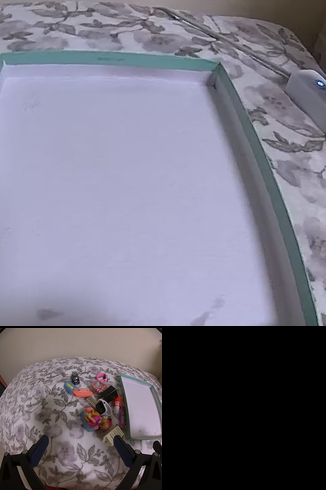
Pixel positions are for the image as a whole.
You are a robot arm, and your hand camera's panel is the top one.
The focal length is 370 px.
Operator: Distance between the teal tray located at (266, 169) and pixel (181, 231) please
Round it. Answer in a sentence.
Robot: Going straight from the teal tray located at (266, 169) to pixel (181, 231) covers 4 in.
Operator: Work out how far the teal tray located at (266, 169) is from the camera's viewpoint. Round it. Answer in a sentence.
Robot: In camera coordinates, the teal tray located at (266, 169) has a depth of 12 in.
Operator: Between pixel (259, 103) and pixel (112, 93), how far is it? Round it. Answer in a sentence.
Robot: The straight-line distance between pixel (112, 93) and pixel (259, 103) is 7 in.
